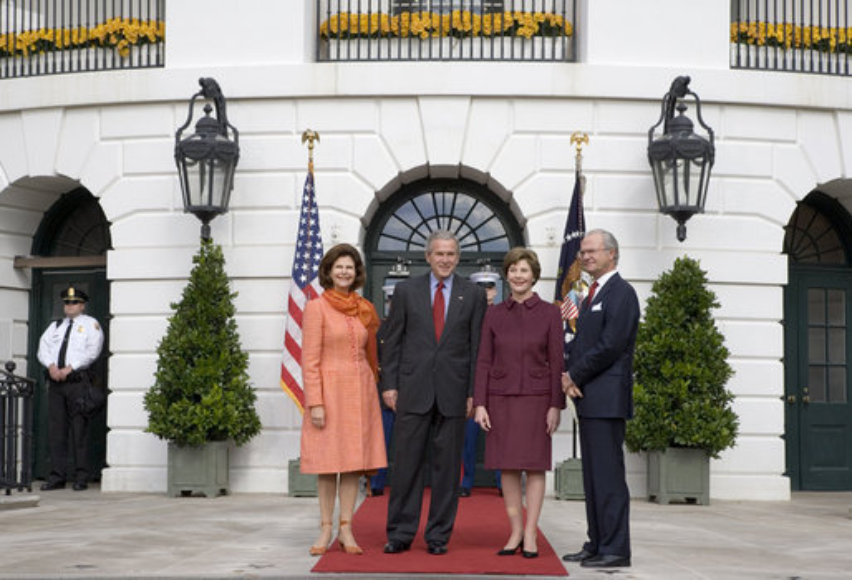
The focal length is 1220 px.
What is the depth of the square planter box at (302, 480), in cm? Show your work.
Edge pixels: (298, 458), (298, 497)
True size ≈ 38.8 cm
Size in the image = 497 - 458 = 39 px
Distance = focal length · true size / size in the image = 1220 · 38.8 / 39 = 1213.7 cm
